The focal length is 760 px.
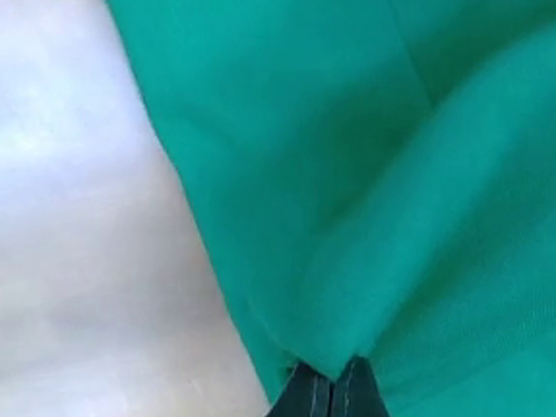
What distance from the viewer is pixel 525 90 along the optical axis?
19.9 cm

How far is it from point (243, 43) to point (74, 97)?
0.051 m

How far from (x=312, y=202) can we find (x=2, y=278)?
9.6 cm

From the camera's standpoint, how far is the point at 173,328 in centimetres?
24.3

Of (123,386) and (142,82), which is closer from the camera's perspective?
(142,82)

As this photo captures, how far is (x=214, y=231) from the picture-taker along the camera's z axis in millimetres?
232

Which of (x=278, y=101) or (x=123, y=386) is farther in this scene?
(x=123, y=386)

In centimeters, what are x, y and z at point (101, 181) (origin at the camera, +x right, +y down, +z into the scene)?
(-5.1, -0.8, 23.4)

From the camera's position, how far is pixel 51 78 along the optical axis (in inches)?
8.94

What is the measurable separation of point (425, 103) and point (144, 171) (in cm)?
8.6

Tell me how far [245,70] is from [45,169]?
0.214 feet

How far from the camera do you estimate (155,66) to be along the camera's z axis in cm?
22.3

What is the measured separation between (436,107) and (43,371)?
0.477ft

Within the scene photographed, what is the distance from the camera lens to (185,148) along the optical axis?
0.748 ft

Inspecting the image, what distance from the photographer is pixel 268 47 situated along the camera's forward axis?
8.84 inches

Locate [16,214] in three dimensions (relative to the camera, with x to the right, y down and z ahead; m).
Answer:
(-0.076, 0.002, 0.234)

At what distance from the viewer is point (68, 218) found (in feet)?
0.771

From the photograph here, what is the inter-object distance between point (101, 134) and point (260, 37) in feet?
0.178

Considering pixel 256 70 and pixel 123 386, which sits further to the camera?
pixel 123 386

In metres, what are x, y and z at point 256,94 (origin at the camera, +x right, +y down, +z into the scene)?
(-0.006, -0.033, 0.225)

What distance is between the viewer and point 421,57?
0.746 ft
